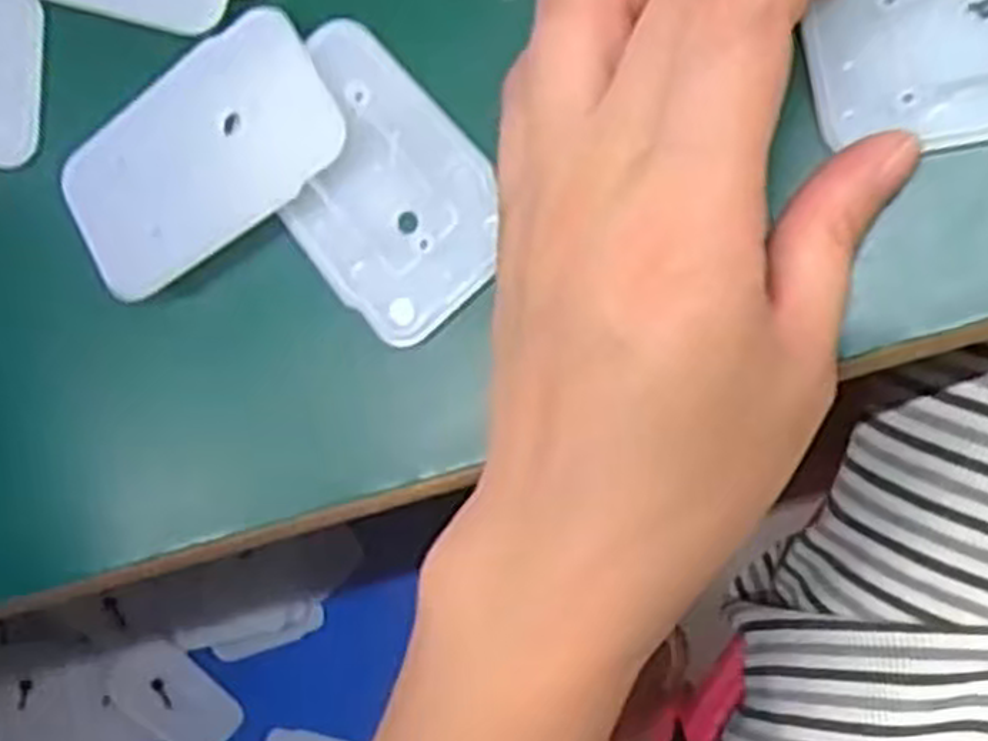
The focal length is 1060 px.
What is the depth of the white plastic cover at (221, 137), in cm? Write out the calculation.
Opposite edges: (81, 237), (319, 72)
Real size ≈ 6.7 cm
Apparent size = sqrt((319 - 81)^2 + (237 - 72)^2) = 290 px
Distance = focal length * real size / apparent size = 1060 * 6.7 / 290 = 24.5 cm
